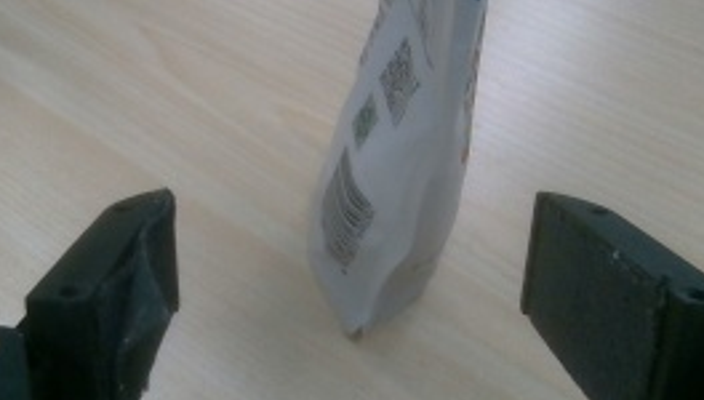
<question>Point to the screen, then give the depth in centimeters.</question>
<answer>I don't see a screen.</answer>
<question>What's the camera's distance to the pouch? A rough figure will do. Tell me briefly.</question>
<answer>Depth: 15 centimeters.</answer>
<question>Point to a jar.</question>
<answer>I don't see the jar anywhere in the frame.</answer>
